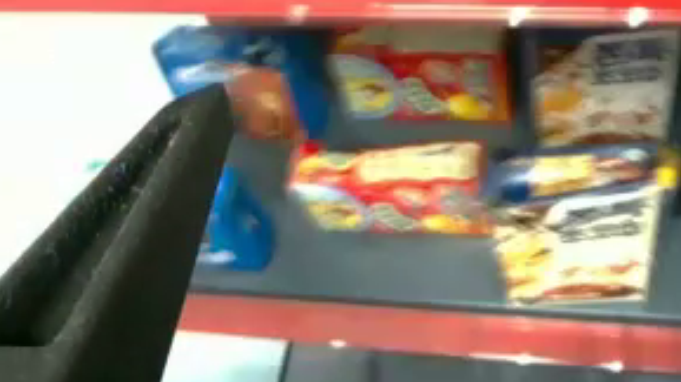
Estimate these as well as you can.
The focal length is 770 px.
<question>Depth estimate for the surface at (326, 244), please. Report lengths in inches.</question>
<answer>The surface at (326, 244) sits about 25.1 inches away.</answer>
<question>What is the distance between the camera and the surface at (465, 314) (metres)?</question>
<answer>That's 0.591 metres.</answer>
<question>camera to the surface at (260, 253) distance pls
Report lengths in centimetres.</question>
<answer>About 63.6 centimetres from the camera.</answer>
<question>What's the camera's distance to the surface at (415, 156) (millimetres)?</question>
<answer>That's 573 millimetres.</answer>
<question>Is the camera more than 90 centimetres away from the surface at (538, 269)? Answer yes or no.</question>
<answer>No</answer>
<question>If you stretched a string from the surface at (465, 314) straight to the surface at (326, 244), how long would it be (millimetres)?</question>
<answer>My estimate is 128 millimetres.</answer>
